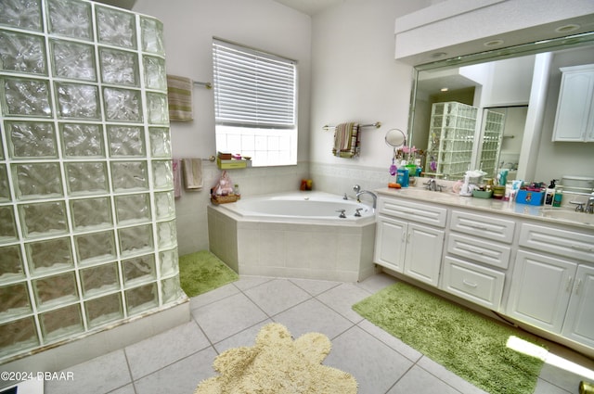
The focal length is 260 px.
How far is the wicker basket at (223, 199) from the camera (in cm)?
293.9
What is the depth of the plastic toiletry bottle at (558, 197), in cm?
188.4
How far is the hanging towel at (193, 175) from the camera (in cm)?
279.4
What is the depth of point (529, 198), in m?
1.941
